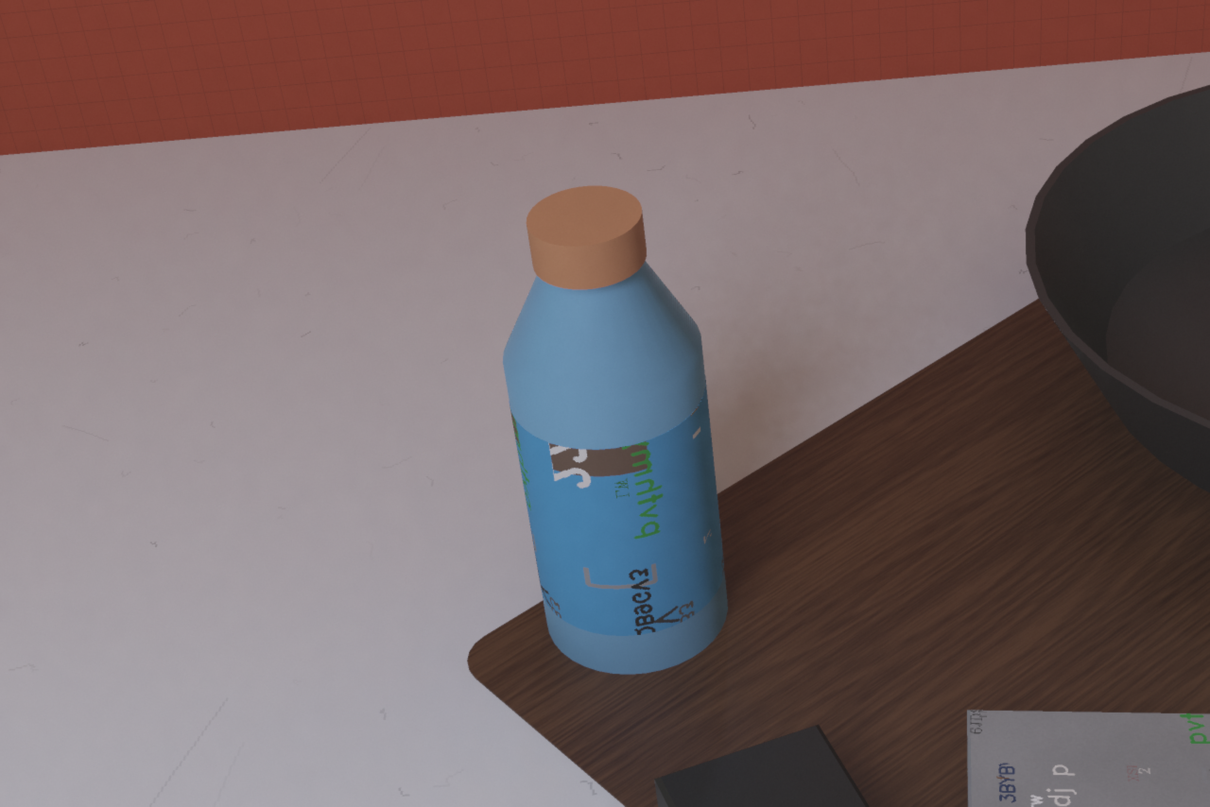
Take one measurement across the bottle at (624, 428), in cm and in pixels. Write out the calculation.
Real span ≈ 5.3 cm
Edge pixels: (516, 440), (709, 419)
Span in pixels = √((709 - 516)² + (440 - 419)²) = 194 px
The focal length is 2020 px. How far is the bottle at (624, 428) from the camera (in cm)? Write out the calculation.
Distance = focal length × real span / span in pixels = 2020 × 5.3 / 194 = 55.2 cm
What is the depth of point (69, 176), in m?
0.863
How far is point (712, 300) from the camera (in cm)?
73.1
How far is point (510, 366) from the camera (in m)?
0.537
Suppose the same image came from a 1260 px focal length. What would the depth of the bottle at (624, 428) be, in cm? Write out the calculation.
Distance = focal length × real span / span in pixels = 1260 × 5.3 / 194 = 34.4 cm
